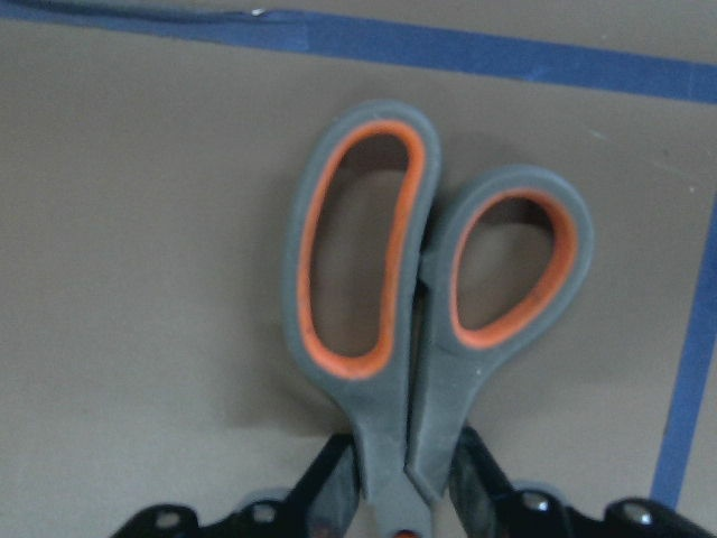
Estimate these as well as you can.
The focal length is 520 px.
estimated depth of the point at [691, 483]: 0.16 metres
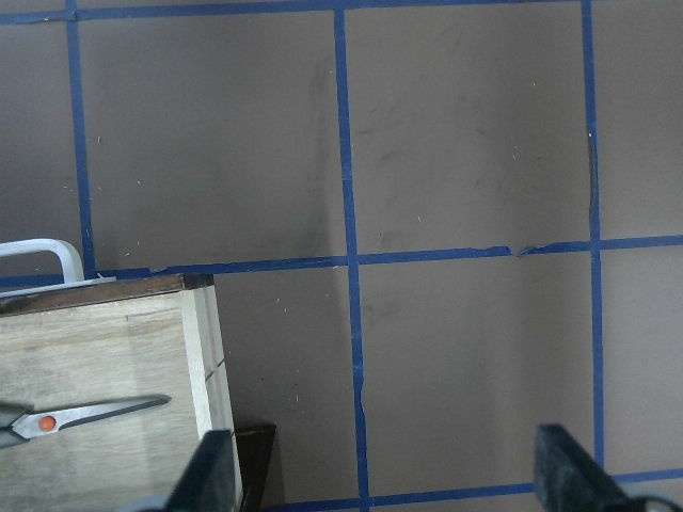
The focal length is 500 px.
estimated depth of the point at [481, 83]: 0.46 metres
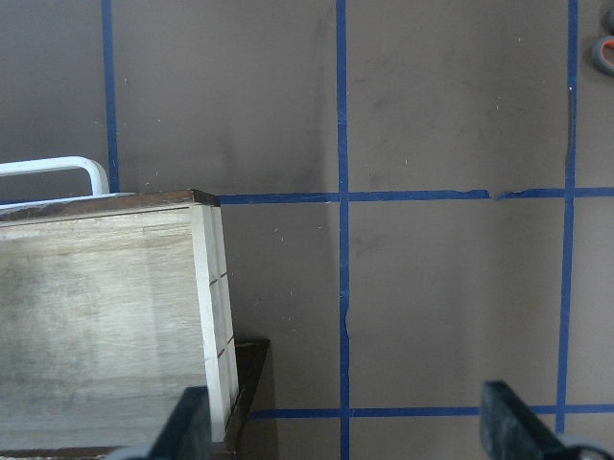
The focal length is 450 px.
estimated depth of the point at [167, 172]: 0.47 metres
